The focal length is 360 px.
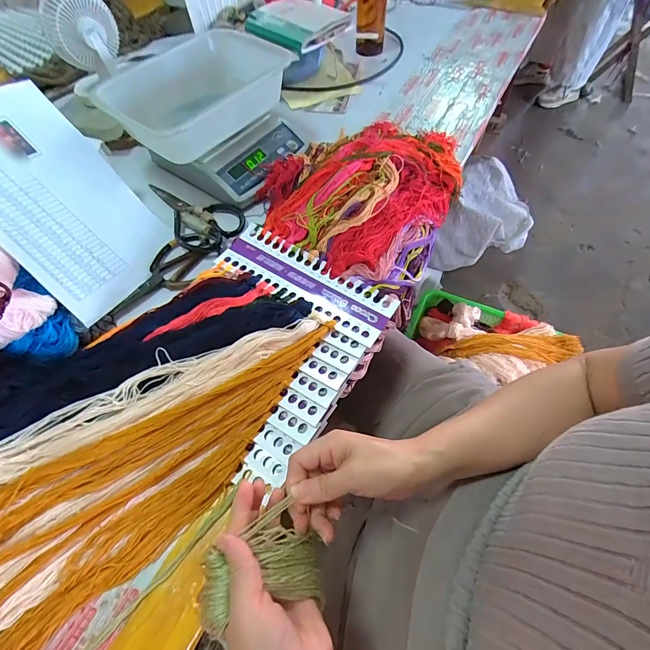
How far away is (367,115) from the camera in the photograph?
75.6cm

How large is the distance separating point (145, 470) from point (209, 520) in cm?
8.3

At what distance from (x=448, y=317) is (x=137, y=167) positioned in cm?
86.7

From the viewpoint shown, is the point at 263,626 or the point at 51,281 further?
the point at 51,281

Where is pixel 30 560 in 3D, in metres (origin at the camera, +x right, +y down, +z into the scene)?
(-0.278, 0.222, 0.343)

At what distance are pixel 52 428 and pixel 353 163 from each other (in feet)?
1.67

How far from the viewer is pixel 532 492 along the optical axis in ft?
0.90

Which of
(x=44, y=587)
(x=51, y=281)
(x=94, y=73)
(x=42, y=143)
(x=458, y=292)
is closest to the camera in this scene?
(x=44, y=587)

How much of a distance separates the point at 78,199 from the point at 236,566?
0.51 m

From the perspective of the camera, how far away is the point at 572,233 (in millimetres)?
1354

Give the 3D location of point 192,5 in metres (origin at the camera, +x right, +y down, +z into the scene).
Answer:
(-0.271, -0.651, 0.739)

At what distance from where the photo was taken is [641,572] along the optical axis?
181 mm

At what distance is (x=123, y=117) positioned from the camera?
0.52 m

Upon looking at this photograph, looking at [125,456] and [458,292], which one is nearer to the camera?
[125,456]

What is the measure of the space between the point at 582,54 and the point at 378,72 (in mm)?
1401

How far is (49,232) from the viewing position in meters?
0.47

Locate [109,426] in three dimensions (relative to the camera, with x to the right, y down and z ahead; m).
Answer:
(-0.223, 0.105, 0.375)

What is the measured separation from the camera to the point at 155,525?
36.7 centimetres

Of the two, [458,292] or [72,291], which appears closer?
[72,291]

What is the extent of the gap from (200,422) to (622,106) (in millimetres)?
2452

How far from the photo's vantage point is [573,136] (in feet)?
5.42

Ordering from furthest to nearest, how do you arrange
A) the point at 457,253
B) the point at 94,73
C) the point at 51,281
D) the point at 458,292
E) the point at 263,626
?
the point at 458,292 → the point at 457,253 → the point at 94,73 → the point at 51,281 → the point at 263,626

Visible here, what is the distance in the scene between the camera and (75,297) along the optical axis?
0.46 meters
